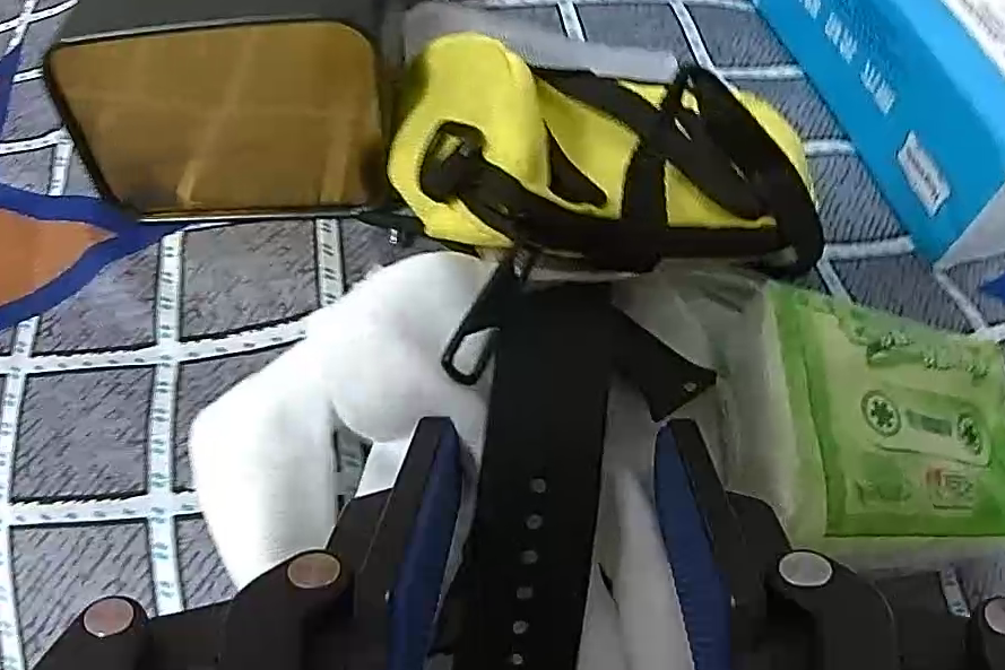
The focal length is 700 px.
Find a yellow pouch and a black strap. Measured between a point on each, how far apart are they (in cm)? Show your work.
Yellow pouch: pixel (600, 180), depth ≈ 13.6 cm
Black strap: pixel (534, 495), depth ≈ 10.9 cm
Offset across the image ≈ 5.6 cm
Depth offset = 13.6 - 10.9 = 2.7 cm
Total distance = √(offset across the image² + depth offset²) = √(5.6² + 2.7²) = 6.2 cm
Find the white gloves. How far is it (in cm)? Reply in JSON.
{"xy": [297, 449], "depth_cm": 11.3}
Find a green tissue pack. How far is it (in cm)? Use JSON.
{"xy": [901, 440], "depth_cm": 11.8}
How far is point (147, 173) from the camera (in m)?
0.151
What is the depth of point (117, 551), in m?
0.114
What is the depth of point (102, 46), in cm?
11.7
